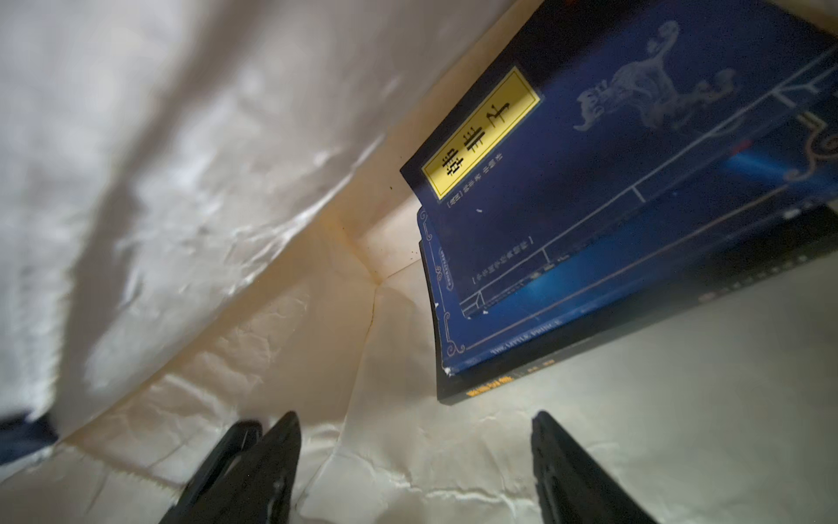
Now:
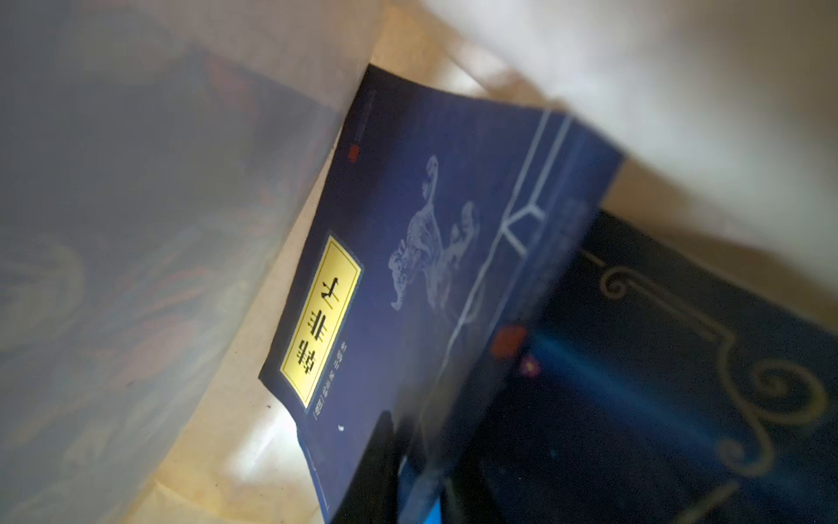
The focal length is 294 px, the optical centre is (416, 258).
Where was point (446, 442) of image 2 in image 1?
moved
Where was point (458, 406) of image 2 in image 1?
moved
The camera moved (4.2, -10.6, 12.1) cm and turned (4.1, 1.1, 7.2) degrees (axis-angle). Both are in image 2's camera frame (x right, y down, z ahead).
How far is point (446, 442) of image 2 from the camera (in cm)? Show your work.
In image 1: it moved, so can't triangulate
Depth by eye: about 7.7 cm
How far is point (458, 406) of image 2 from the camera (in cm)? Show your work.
In image 1: it moved, so can't triangulate
Depth by eye: about 7.6 cm
